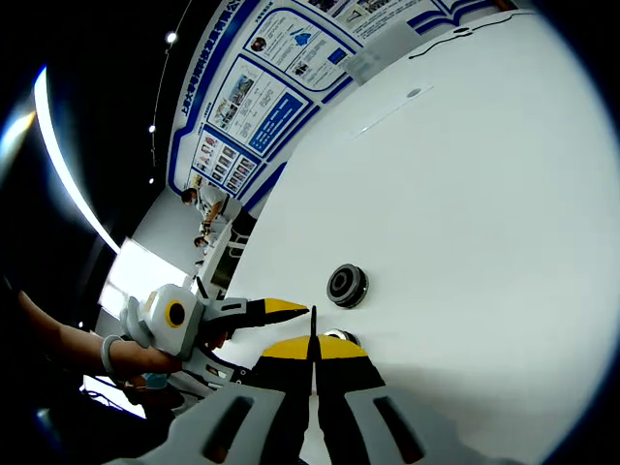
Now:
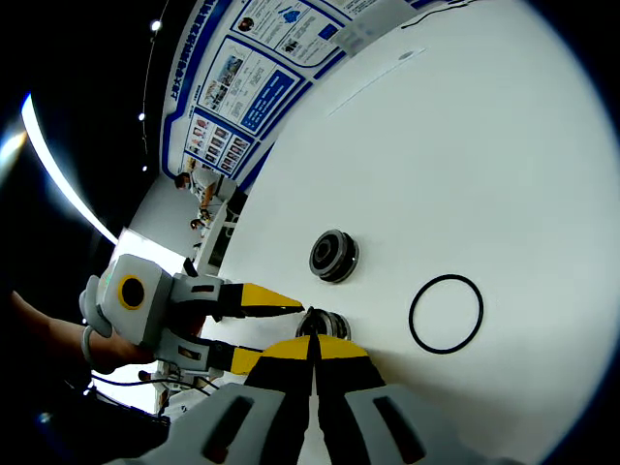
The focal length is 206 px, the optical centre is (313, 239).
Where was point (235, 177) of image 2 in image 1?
[240, 197]
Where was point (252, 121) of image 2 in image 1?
[260, 142]
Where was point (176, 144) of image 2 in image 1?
[184, 160]
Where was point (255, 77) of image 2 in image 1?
[264, 98]
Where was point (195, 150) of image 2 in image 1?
[202, 167]
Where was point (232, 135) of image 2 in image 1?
[240, 155]
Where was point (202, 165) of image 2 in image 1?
[209, 182]
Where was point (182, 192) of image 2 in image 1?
[187, 207]
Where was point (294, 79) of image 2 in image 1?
[303, 103]
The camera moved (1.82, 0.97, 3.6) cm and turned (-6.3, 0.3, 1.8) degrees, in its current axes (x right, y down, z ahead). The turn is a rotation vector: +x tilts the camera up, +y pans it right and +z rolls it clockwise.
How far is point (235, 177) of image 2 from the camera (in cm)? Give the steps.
In image 1: (240, 197)
Lens distortion: too large to triangulate
Depth: about 348.1 cm
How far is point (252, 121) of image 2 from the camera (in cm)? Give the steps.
In image 1: (260, 142)
Lens distortion: too large to triangulate
Depth: about 232.0 cm
